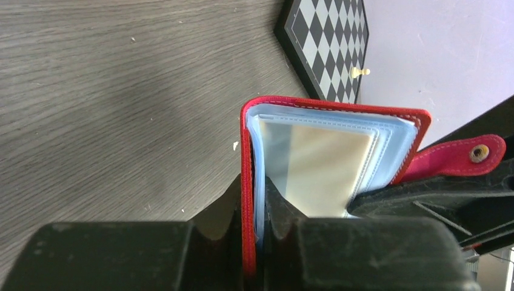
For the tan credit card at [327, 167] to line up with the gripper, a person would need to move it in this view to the left.
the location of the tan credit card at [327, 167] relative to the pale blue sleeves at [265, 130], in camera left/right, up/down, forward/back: 3.3 cm to the right, 1.9 cm down and 1.1 cm forward
